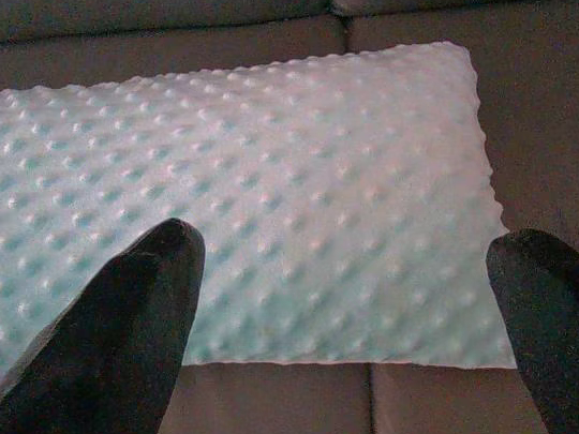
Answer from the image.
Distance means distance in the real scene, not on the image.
Measure point x=245, y=360 to point x=186, y=260, straight line. A rough figure will do.
0.16 meters.
Find the real distance, not the image one, between point x=368, y=16 and point x=468, y=357. A rough figure will do.
0.38 meters.
i need the depth for point x=468, y=357
A rough figure will do.
0.22 meters.
Find which of point x=410, y=121 and point x=186, y=260 lies farther from the camera.
Point x=410, y=121.
Straight-line distance, point x=449, y=296 to point x=410, y=121? A rough figure will do.
0.10 meters.
